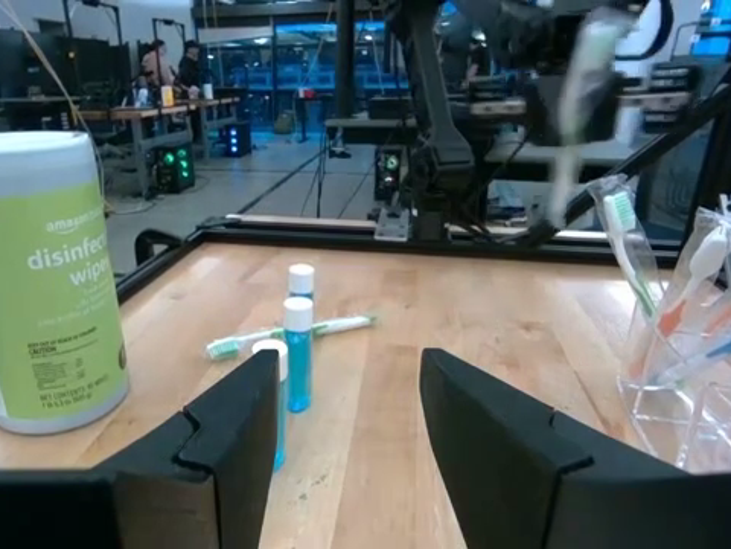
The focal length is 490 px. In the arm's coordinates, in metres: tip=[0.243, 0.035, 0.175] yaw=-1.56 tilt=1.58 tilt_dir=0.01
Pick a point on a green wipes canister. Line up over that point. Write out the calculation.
Green wipes canister: at (12, 182)
Spot straight below the gripper: below the image
Error right in the image ~ -0.195 m
Error up in the image ~ 0.216 m
Image right, in the arm's axes = (cos(yaw), sin(yaw)) = (cos(-1.56), sin(-1.56)) = (0.011, -1.000)
Image up, in the arm's axes = (-sin(yaw), cos(yaw)) = (1.000, 0.011)
Move = error right * image right + error up * image up = -0.195 * (0.011, -1.000) + 0.216 * (1.000, 0.011) = (0.214, 0.197) m
Goal = tip + move = (0.243, 0.035) + (0.214, 0.197) = (0.457, 0.232) m
Length of the move = sqrt(0.214**2 + 0.197**2) = 0.291 m
Lined up to begin with (within 0.02 m)? 0.291 >= 0.02, so no
